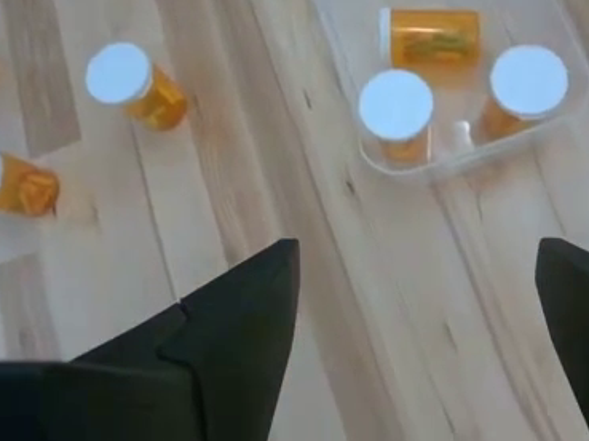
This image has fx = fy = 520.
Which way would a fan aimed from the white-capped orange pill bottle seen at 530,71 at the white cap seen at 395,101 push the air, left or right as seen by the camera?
Left
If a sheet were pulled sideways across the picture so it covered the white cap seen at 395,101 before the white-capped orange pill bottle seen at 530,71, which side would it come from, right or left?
Left
